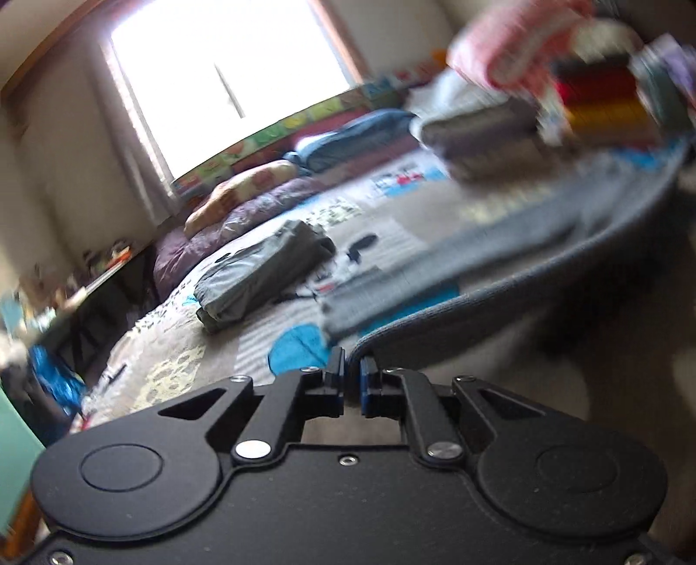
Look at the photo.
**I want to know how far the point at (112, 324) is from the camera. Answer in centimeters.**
169

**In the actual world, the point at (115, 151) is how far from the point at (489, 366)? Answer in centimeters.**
191

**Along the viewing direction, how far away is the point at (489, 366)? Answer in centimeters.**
21

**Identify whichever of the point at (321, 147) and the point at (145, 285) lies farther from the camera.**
point at (145, 285)

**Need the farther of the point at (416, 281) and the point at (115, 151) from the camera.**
point at (115, 151)

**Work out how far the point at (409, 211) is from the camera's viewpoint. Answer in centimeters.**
58

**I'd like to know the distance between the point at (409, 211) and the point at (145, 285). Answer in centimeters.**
165

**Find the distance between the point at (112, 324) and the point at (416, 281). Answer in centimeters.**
213

